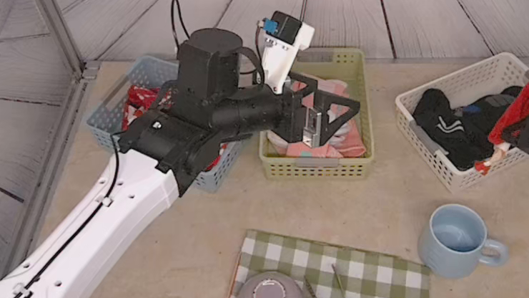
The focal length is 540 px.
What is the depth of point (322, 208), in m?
0.995
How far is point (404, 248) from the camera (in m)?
0.943
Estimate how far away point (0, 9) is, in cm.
98.2
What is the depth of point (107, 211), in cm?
48.0
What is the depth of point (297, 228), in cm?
97.3
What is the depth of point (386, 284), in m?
0.896
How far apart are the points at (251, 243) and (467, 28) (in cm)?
67.4
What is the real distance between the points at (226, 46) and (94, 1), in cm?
70.1
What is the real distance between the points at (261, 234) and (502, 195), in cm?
45.8
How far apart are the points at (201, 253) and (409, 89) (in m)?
0.503
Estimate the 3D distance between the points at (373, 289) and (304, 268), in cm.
12.0
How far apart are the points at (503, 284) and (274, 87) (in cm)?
55.1
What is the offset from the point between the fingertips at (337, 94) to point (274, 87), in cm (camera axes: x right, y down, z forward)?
-7.8, -0.8, -7.5
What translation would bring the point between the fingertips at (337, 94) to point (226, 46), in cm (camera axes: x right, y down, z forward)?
-12.6, -4.9, -14.8
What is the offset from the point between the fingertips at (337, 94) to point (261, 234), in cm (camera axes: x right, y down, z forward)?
-11.8, 24.1, 23.1
